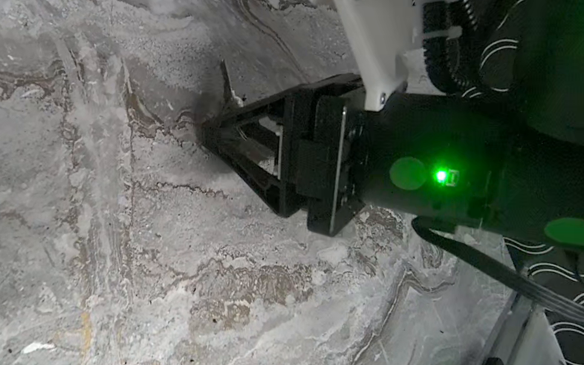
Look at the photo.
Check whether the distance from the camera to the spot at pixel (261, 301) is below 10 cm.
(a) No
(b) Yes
(a)

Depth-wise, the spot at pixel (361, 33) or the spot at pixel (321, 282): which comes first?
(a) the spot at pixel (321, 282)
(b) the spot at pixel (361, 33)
(b)

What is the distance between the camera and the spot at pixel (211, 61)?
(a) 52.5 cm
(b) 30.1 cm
(b)

